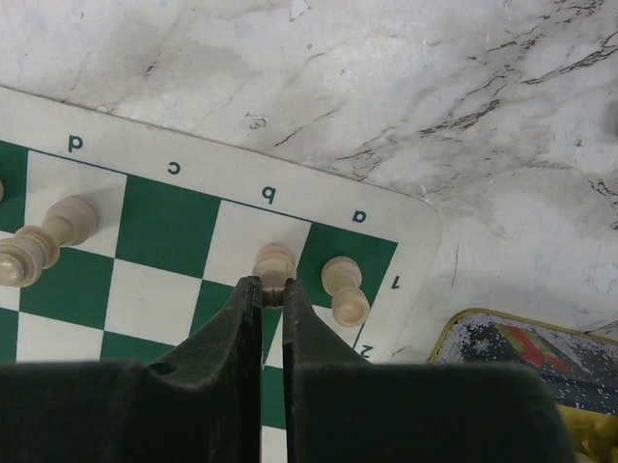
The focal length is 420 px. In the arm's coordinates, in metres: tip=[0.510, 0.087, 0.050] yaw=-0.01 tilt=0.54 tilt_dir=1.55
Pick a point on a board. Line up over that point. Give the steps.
Board: pixel (198, 200)
Going straight down, the gripper lands at: (276, 266)
Gap right in the image ≈ -0.031 m
Gap up in the image ≈ 0.026 m
Image right, in the arm's axes = (cos(yaw), sin(yaw)) = (cos(-0.01), sin(-0.01)) = (1.000, -0.010)
Image up, in the arm's axes = (-sin(yaw), cos(yaw)) = (0.010, 1.000)
Move = gap right × image right + gap up × image up = -0.031 × (1.000, -0.010) + 0.026 × (0.010, 1.000) = (-0.031, 0.026) m
Target = tip + move = (0.510, 0.087) + (-0.031, 0.026) = (0.479, 0.113) m
Distance to move = √((-0.031)² + 0.026²) = 0.040 m
Lined up to begin with (within 0.02 m)? 0.040 ≥ 0.02, so no
